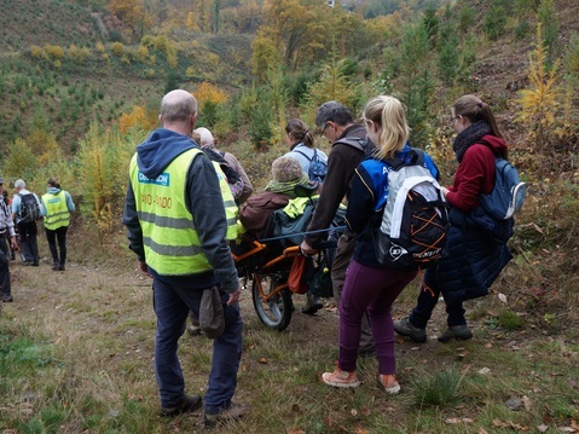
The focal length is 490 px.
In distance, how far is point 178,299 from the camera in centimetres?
332

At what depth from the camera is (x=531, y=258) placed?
5615 mm

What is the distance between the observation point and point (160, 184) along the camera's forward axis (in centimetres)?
302

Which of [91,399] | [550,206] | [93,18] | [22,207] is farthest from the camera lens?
[93,18]

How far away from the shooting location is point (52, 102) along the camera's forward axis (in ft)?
119

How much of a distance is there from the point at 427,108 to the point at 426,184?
7.37 meters

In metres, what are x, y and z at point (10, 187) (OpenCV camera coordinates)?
(-11.15, -1.16, 18.93)

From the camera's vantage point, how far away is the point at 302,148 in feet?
17.0

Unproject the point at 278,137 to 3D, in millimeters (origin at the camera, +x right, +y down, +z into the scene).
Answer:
(-296, -2091, 12902)

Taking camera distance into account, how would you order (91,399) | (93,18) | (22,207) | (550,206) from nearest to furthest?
(91,399)
(550,206)
(22,207)
(93,18)

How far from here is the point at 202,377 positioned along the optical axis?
14.1 feet

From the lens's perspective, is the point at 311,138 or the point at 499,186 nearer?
the point at 499,186

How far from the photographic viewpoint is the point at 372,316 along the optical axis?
3.59 meters

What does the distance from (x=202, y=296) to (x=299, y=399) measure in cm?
113

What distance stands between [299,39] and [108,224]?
3966cm

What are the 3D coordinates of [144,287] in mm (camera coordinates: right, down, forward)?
(-2523, 1219, 8397)

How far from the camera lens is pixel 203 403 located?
371 cm

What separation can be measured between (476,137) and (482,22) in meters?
15.5

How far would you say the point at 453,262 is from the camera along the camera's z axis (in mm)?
4086

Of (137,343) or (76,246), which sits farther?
(76,246)

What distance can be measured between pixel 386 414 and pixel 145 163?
7.54 feet

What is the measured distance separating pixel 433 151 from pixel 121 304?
561 cm

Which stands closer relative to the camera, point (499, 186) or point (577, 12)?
point (499, 186)
